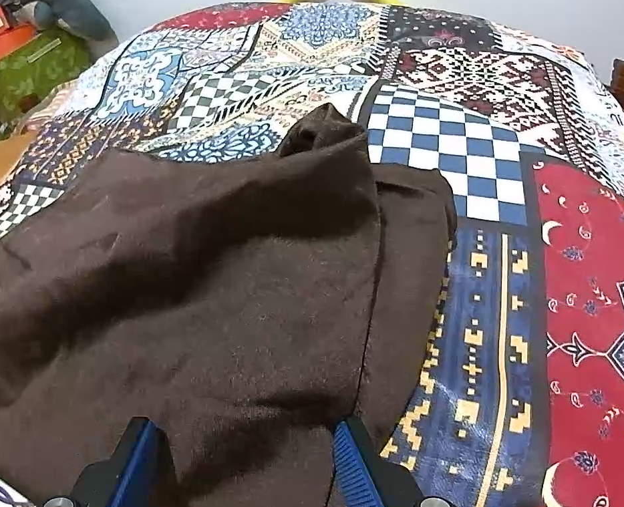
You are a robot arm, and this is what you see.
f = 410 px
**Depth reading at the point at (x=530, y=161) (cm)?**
19.1 cm

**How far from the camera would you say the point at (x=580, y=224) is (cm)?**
16.1 cm

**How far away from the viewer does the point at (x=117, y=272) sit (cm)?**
13.1 cm

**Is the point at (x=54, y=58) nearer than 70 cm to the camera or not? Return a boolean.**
false

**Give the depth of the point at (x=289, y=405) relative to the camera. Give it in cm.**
11.4 cm

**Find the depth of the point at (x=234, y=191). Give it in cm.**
13.9 cm

